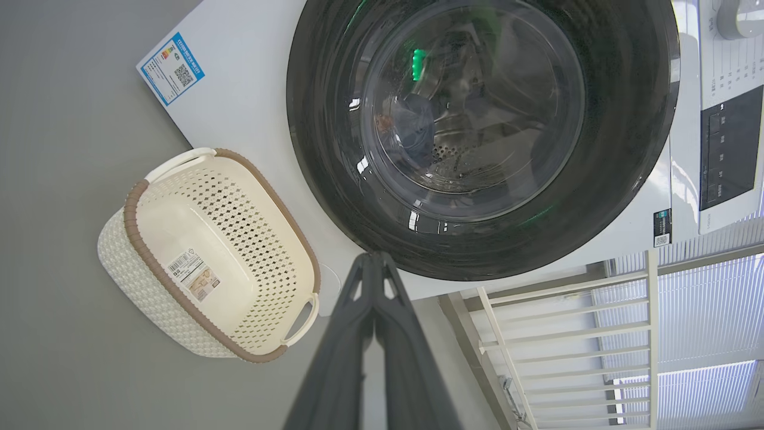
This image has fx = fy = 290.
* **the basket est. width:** 27.1 centimeters.
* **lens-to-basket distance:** 47.7 centimeters.
